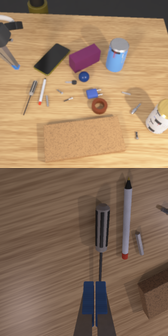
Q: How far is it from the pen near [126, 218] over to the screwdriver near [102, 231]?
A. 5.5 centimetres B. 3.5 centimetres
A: B
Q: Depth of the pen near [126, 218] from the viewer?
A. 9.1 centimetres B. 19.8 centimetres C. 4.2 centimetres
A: B
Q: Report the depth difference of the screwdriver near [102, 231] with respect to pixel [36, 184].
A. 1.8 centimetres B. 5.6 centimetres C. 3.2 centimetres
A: C
